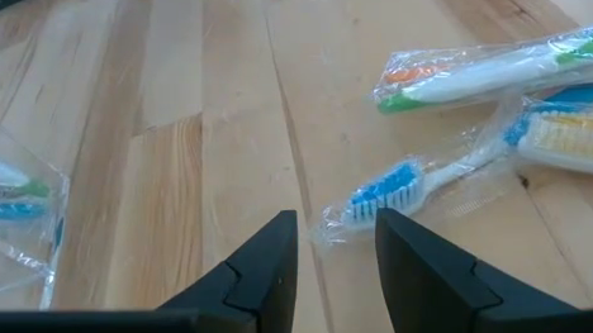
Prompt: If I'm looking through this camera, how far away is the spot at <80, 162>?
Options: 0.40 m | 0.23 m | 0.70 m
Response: 0.23 m

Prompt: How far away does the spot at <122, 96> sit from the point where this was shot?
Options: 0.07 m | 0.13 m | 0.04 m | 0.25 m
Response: 0.25 m

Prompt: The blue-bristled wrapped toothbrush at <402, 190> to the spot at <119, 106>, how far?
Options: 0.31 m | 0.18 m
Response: 0.18 m

